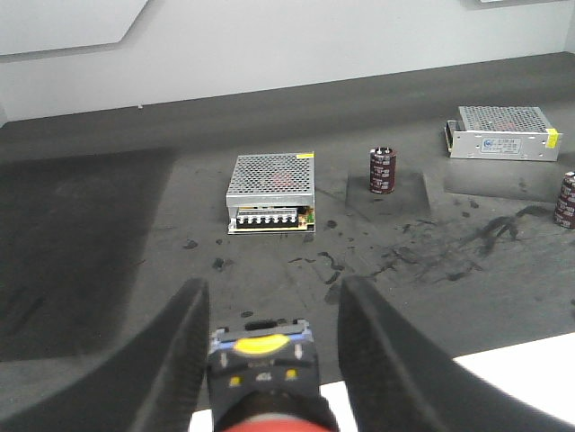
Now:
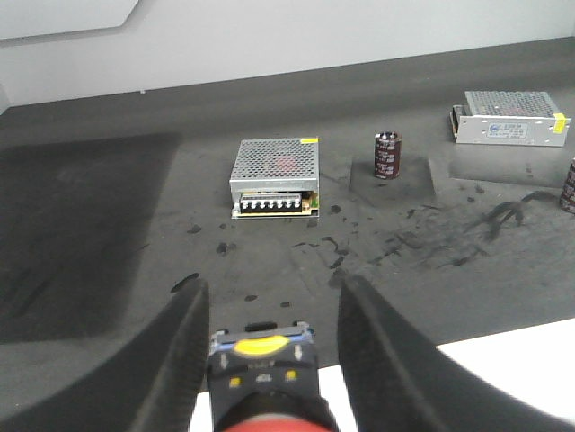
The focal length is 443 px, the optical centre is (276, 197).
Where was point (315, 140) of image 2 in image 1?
[311, 155]
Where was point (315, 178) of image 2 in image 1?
[311, 193]
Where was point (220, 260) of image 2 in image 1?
[217, 276]
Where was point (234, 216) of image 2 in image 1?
[231, 231]
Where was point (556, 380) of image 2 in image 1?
[551, 396]
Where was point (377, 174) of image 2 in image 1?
[373, 188]
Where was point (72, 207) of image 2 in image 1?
[69, 223]
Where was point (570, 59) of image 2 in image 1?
[562, 74]
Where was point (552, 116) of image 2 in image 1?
[544, 131]
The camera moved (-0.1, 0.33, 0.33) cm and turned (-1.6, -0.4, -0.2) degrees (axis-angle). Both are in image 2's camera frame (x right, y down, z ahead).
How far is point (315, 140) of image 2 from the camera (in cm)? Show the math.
Same point in image 1: (311, 155)
Lens distortion: small
Corrected for the turn = (311, 155) rotated by (1.6, 0.4, 0.2) degrees = (314, 143)
Shift in y = 143 - 140 = 3 px, too small to triangulate
Depth ≈ 55.3 cm
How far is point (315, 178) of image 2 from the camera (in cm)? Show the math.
Same point in image 1: (311, 193)
Lens distortion: small
Corrected for the turn = (311, 193) rotated by (1.6, 0.4, 0.2) degrees = (314, 181)
Shift in y = 181 - 178 = 3 px, too small to triangulate
Depth ≈ 47.2 cm
